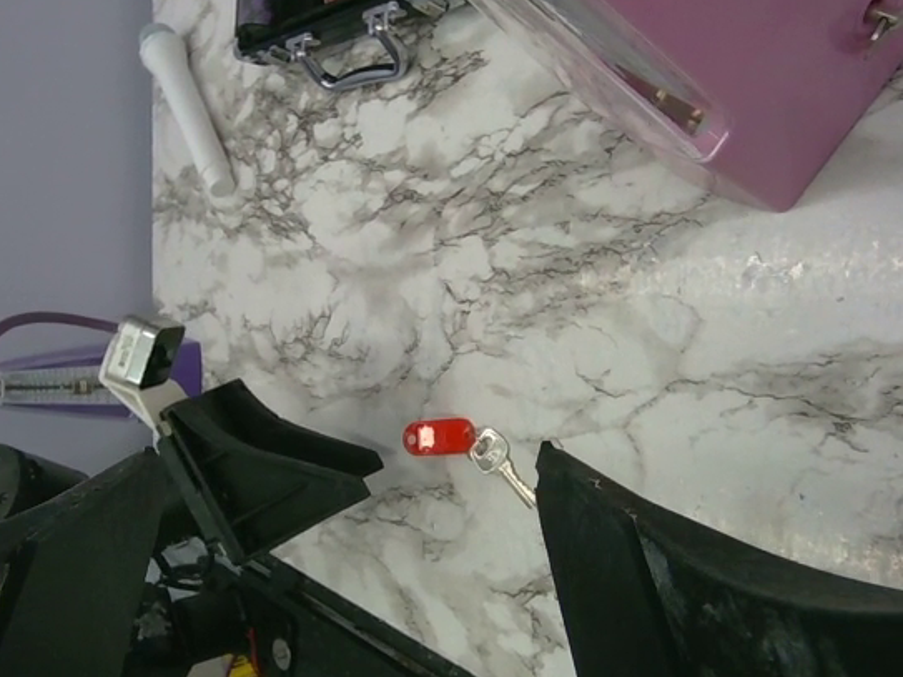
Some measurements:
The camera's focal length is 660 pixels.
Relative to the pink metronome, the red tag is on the left in the image.
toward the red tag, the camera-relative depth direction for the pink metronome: farther
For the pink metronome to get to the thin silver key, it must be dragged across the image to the left.
